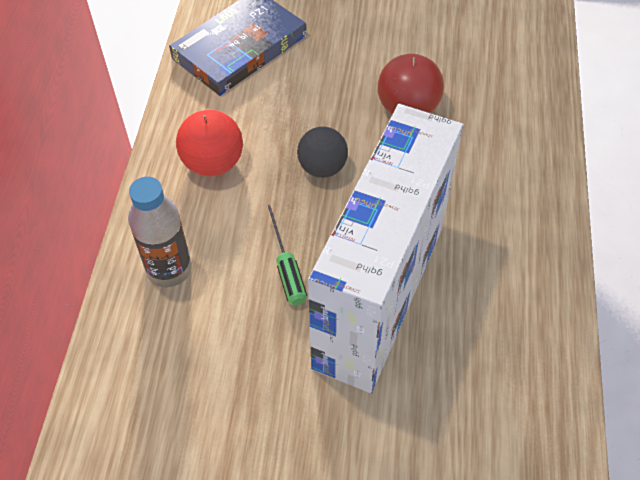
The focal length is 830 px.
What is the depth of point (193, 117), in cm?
89.8
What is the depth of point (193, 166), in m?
0.90
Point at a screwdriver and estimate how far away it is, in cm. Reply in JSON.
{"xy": [289, 273], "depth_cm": 84.0}
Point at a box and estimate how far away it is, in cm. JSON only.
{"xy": [381, 247], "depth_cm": 67.5}
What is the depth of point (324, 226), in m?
0.90
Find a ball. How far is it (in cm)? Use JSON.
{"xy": [322, 152], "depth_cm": 88.9}
